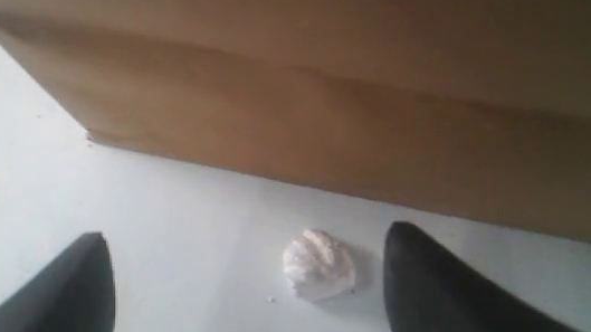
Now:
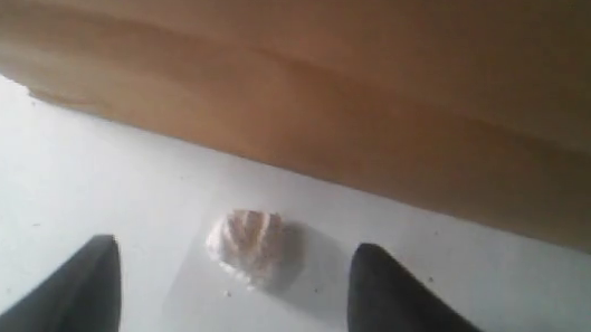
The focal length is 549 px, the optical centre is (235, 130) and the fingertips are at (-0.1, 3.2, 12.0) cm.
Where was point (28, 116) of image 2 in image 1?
[84, 156]
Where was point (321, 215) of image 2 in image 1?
[371, 232]
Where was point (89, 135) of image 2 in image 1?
[141, 171]
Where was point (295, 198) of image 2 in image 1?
[339, 217]
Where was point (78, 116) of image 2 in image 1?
[128, 155]
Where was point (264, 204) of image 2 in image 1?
[311, 225]
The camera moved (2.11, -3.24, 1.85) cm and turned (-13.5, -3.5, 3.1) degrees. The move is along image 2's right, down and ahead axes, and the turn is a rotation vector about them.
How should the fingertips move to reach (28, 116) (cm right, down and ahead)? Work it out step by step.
Match in image 1: (84, 156)
Lens distortion: small
With the camera's turn undone = (84, 156) rotated by (13.5, 3.5, -3.1) degrees = (116, 33)
Disparity in x = 116 - 28 = 88 px
Pixels from centre = 116 - 235 = -119 px
Depth = (focal length × move right - pixels from centre × move ahead) / disparity = (549 × 2.11 - (-119) × 1.85) / 88 = (1158.39 - (-220.15)) / 88 = 1378.54 / 88 = 15.7 cm
Right of the camera = (x - centre x) × depth / focal length = (28 - 235) × 15.7 / 549 = -5.9 cm
Down from the camera = (y - centre y) × depth / focal length = (116 - 130) × 15.7 / 549 = -0.4 cm
Offset = (right, down, depth) - fingertips = (-5.9, -0.4, 15.7) - (-0.1, 3.2, 12.0) = (-5.8, -3.6, 3.7) cm
Between the fingers? no
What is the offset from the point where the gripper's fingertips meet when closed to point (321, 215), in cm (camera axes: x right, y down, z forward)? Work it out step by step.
Match in image 1: (371, 232)
Lens distortion: small
With the camera's turn undone = (371, 232) rotated by (13.5, 3.5, -3.1) degrees = (407, 94)
Disparity in y = 94 - 215 = -121 px
Pixels from centre = 94 - 130 = -36 px
Depth = (focal length × move down - pixels from centre × move ahead) / disparity = (549 × (-3.24) - (-36) × 1.85) / (-121) = (-1778.76 - (-66.6)) / (-121) = -1712.16 / (-121) = 14.2 cm
Right of the camera = (x - centre x) × depth / focal length = (321 - 235) × 14.2 / 549 = 2.2 cm
Down from the camera = (y - centre y) × depth / focal length = (215 - 130) × 14.2 / 549 = 2.2 cm
Offset = (right, down, depth) - fingertips = (2.2, 2.2, 14.2) - (-0.1, 3.2, 12.0) = (2.3, -1.0, 2.2) cm
Between the fingers? no
